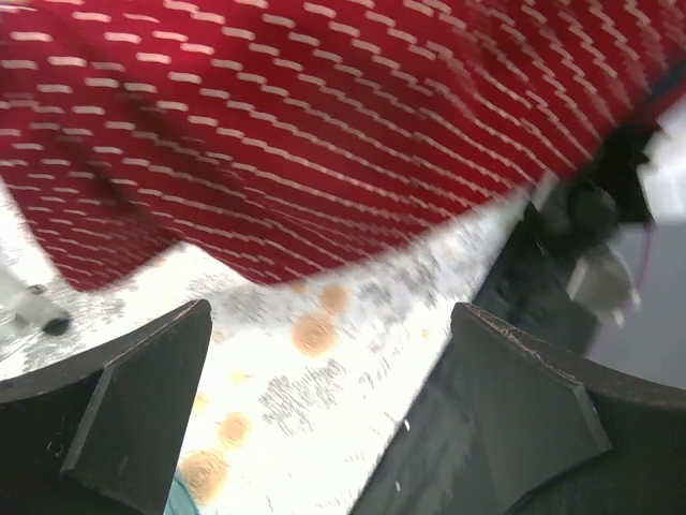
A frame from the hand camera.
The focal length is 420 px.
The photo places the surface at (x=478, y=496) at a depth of 36 cm.
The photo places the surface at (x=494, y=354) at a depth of 11 cm.
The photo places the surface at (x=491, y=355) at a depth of 11 cm.
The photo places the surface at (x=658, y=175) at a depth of 33 cm.
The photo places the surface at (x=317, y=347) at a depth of 39 cm.
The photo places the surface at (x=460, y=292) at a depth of 44 cm.
